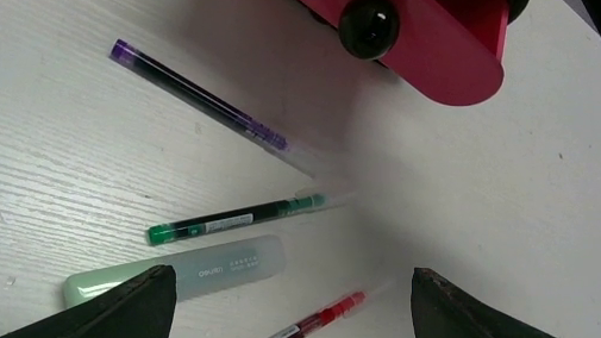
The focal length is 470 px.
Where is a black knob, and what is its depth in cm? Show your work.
Position in the image: (368, 26)
Endpoints: (338, 26), (399, 26)
Size in the image = 399 - 338 = 61 px
Actual size ~ 3.0 cm
Distance from the camera = focal length * actual size / size in the image = 470 * 3.0 / 61 = 23.1 cm
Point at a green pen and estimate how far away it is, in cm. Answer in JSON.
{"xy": [312, 201], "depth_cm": 30.1}
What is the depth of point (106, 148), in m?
0.244
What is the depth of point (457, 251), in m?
0.382
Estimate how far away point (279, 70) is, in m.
0.313
